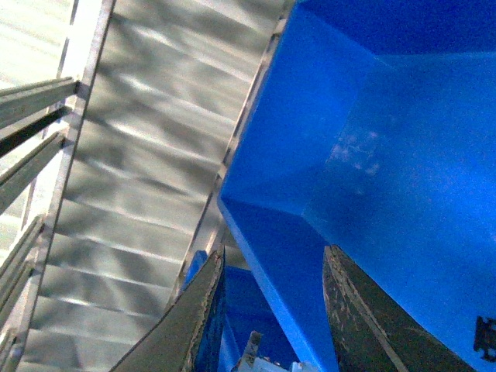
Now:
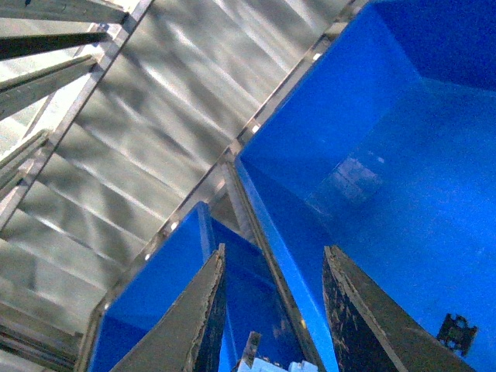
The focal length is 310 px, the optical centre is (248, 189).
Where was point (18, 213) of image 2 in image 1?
[41, 300]
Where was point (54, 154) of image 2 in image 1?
[56, 235]
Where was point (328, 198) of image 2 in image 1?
[324, 206]
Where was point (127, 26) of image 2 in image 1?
[82, 93]
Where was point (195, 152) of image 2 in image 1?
[188, 188]
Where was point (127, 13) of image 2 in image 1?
[77, 82]
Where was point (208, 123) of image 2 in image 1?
[191, 157]
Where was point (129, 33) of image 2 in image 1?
[86, 99]
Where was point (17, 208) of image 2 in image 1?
[38, 296]
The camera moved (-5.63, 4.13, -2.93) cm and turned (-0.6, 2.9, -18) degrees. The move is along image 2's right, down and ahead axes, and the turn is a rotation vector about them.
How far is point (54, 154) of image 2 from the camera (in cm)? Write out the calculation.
Same point in image 1: (56, 235)
Lens distortion: small
With the camera's turn undone = (56, 235) rotated by (0.6, -2.9, 18) degrees = (29, 167)
Parallax in x = 29 − 54 = -25 px
Pixels from centre = 29 − 248 = -219 px
Depth = (focal length × move right − pixels from centre × move ahead) / parallax = (310 × (-5.63) − (-219) × (-2.93)) / (-25) = (-1745.3 − 641.67) / (-25) = -2386.97 / (-25) = 95.5 cm
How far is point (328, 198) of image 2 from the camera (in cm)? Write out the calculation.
Same point in image 1: (324, 206)
Lens distortion: small
With the camera's turn undone = (324, 206) rotated by (0.6, -2.9, 18) degrees = (299, 223)
Parallax in x = 299 − 328 = -29 px
Pixels from centre = 299 − 248 = 51 px
Depth = (focal length × move right − pixels from centre × move ahead) / parallax = (310 × (-5.63) − 51 × (-2.93)) / (-29) = (-1745.3 − (-149.43)) / (-29) = -1595.87 / (-29) = 55.0 cm
